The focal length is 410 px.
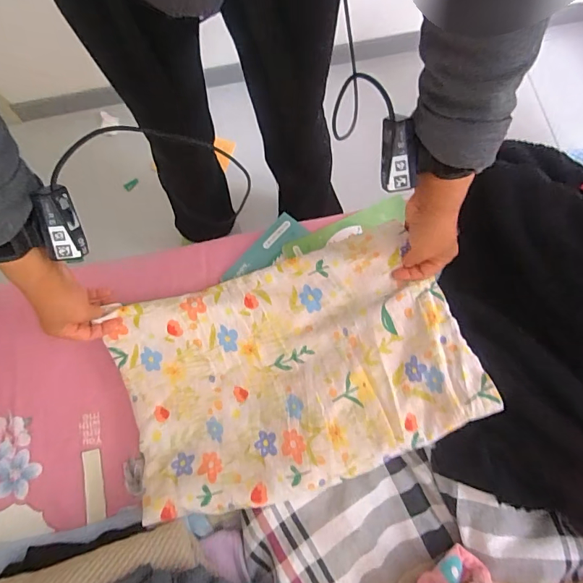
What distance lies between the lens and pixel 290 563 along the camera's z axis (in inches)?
17.04

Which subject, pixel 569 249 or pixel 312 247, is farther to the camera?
pixel 312 247

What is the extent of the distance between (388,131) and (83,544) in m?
0.560

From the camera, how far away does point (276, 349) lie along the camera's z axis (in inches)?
20.10

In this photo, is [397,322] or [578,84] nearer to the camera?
[397,322]

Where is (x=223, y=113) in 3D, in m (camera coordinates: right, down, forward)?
(-0.155, -0.407, 0.935)

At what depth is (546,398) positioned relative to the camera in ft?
1.442

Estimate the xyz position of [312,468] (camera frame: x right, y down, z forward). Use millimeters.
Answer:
(22, 192, 443)

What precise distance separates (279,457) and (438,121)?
0.380 metres

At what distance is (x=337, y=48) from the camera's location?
0.583m

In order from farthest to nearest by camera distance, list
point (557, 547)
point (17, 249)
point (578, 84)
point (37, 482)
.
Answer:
point (578, 84)
point (37, 482)
point (557, 547)
point (17, 249)

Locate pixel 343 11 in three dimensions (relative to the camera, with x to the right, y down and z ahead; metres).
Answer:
(0.068, -0.365, 0.532)

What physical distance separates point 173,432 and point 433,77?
0.470m

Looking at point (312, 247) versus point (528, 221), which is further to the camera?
point (312, 247)

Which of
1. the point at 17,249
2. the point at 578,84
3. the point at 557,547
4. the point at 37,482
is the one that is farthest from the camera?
the point at 578,84

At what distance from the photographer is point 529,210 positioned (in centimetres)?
48.7

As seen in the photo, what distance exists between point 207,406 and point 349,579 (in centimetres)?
24.6

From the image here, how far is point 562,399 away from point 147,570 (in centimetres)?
45.5

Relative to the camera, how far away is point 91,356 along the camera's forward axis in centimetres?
58.5

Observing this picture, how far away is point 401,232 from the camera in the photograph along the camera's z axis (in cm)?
49.9

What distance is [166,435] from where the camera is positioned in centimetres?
49.9

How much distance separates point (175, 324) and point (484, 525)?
42.1 cm

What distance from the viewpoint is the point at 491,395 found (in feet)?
1.402
